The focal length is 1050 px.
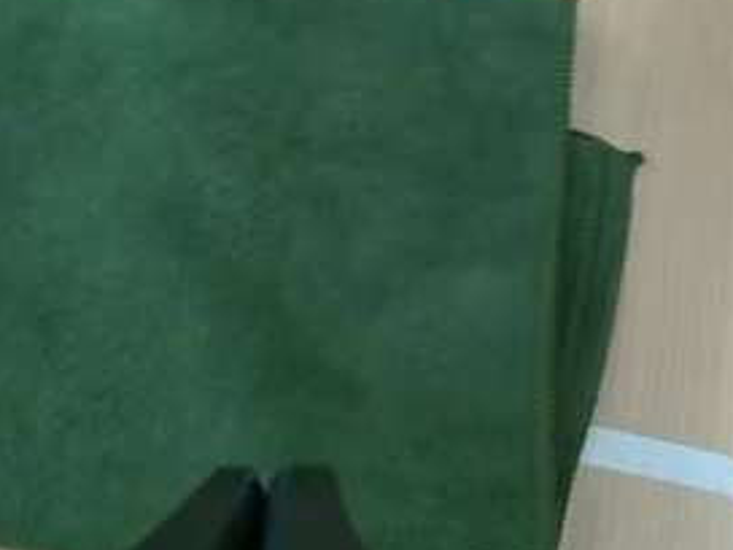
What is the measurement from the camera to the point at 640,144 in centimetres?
35.2

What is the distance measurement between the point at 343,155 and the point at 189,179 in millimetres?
48

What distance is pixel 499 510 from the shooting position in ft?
0.917

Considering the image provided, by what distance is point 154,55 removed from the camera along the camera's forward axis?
0.339 metres

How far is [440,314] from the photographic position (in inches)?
12.21

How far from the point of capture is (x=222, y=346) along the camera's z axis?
0.303 meters

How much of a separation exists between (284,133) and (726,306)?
5.98 inches

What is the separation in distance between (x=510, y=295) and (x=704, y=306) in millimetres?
68

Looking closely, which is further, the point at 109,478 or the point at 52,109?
the point at 52,109

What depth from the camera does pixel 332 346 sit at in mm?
305

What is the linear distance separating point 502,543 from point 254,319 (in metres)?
0.094

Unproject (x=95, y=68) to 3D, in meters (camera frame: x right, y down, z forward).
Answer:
(-0.088, -0.067, 0.338)

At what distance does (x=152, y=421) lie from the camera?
0.295 meters

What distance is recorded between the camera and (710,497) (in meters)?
0.311

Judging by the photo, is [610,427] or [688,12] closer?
[610,427]

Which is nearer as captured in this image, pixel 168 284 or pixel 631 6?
pixel 168 284

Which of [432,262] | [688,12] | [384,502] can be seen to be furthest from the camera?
[688,12]

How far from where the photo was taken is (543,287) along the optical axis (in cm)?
31.2

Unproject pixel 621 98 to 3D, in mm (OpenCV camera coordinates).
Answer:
(88, -61, 358)

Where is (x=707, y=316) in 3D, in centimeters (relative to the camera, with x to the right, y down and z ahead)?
(10.9, 1.3, 33.1)

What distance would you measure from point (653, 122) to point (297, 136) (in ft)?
0.404

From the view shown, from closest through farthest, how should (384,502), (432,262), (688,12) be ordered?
(384,502), (432,262), (688,12)

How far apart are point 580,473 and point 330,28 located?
0.165 m
